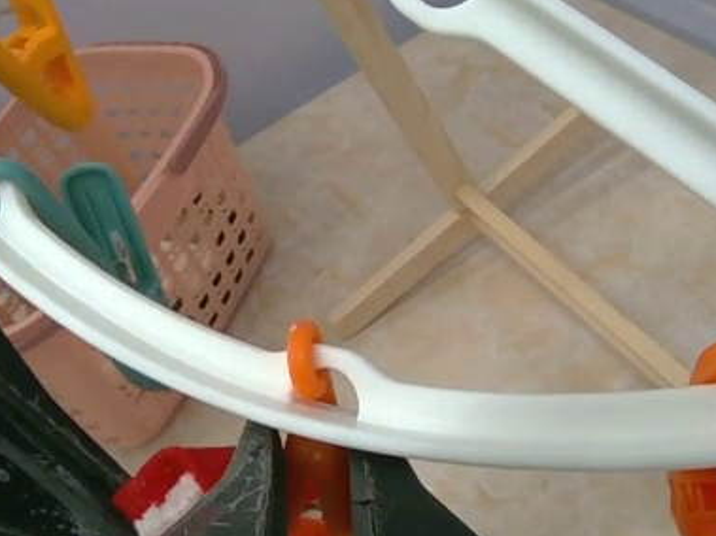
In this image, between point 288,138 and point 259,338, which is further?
point 288,138

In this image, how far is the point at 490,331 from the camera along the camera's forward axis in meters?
0.59

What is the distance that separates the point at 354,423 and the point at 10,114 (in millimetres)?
611

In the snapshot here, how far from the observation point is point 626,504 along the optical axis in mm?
475

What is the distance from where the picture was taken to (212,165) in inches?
23.60

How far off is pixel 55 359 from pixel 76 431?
1.018 ft

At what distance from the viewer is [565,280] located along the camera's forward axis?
0.58m

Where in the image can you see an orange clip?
(318, 521)

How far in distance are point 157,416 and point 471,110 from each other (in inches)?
15.42

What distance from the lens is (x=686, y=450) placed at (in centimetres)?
11.1

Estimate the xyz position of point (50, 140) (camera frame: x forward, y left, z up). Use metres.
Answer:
(0.682, 0.255, 0.105)

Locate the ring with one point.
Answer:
(614,427)

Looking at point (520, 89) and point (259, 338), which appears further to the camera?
point (520, 89)

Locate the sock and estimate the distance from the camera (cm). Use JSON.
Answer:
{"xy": [157, 495], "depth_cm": 19.7}

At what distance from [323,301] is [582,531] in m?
0.27

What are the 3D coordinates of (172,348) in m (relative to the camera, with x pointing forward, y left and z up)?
(0.134, 0.031, -0.013)

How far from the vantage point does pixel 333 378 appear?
12.7 cm

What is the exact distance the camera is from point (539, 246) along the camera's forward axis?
0.60 m

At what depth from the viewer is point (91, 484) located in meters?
0.20

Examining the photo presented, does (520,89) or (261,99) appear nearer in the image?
(520,89)
